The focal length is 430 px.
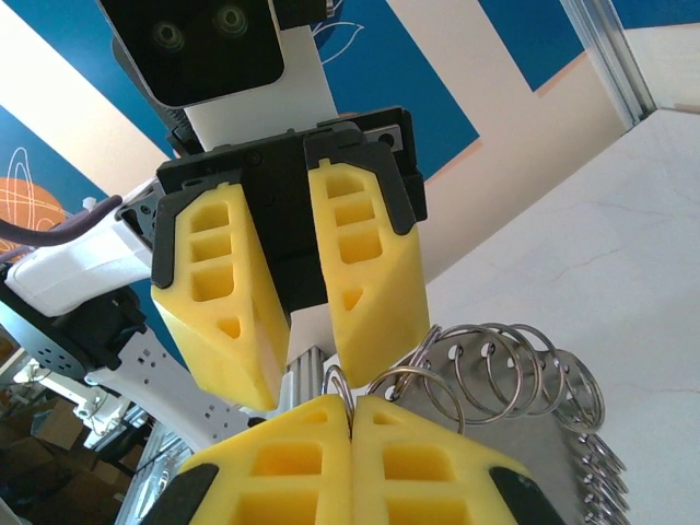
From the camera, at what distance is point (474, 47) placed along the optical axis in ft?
2.20

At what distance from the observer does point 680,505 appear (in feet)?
1.06

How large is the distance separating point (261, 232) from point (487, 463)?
0.374ft

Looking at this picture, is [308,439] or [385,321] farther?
[385,321]

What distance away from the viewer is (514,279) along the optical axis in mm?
625

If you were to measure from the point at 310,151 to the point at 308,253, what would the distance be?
42 mm

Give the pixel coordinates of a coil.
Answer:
[498,366]

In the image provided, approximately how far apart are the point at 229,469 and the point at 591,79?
84.1cm

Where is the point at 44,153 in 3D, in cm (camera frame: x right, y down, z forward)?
(-48.4, -17.4, 67.9)

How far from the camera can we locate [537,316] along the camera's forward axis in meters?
0.55

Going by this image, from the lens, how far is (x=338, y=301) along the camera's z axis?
0.10 metres

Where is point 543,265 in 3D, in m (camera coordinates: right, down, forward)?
(0.276, 0.004, 0.605)

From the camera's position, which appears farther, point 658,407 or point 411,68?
point 411,68

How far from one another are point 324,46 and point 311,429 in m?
0.68

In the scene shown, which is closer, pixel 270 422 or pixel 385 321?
pixel 270 422

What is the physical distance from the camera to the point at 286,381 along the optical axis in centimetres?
86.3

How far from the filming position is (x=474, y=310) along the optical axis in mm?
638

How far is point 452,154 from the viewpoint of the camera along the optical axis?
74.0 cm
